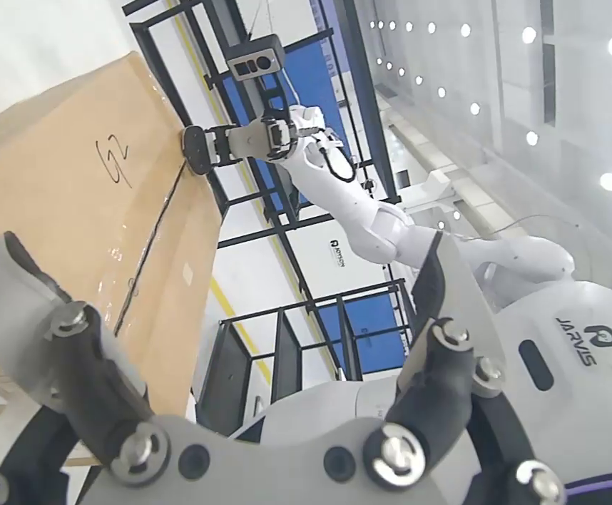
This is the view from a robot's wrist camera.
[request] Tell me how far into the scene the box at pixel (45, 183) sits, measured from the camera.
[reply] 0.18 metres
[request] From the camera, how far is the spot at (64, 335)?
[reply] 0.07 metres
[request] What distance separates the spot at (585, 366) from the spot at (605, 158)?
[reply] 5.06 metres
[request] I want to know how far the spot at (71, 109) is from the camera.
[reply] 0.22 metres
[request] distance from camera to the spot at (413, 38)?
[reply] 5.88 metres
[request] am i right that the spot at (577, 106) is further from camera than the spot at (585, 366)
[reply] Yes
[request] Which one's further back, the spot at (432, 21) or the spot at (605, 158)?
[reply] The spot at (432, 21)
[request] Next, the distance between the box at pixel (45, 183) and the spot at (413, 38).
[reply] 7.14 metres
